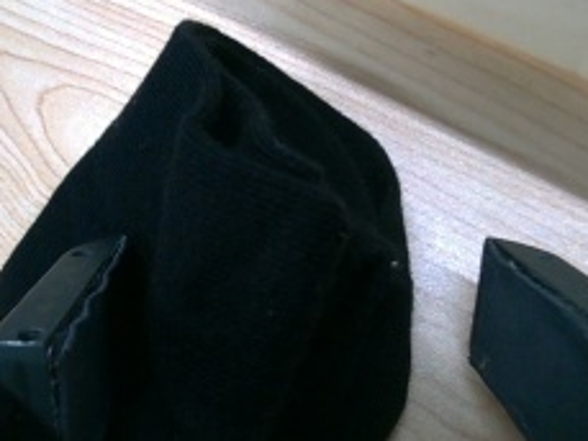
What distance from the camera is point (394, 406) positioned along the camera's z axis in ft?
0.319

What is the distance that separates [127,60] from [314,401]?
11.1 centimetres

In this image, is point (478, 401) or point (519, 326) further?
point (478, 401)

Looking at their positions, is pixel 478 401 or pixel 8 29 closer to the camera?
pixel 478 401

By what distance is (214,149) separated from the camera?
84 millimetres

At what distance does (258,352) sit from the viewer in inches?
3.25

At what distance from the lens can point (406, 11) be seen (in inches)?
5.53

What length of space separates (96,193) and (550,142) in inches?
3.81

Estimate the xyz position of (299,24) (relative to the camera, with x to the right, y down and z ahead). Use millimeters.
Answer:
(1, -51, 147)

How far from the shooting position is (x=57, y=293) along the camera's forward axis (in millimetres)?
76

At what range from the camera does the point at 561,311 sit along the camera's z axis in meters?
0.076

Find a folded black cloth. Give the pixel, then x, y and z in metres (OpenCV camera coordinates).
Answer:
(227,249), at (-0.010, 0.004, 0.083)

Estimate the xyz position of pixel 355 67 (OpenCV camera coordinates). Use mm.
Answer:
(15, -38, 140)

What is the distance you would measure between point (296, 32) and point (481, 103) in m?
0.050

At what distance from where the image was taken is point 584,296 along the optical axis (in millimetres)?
78

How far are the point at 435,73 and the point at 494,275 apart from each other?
0.205ft

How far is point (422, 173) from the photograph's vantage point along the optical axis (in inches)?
5.06

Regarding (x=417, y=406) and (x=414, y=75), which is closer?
(x=417, y=406)
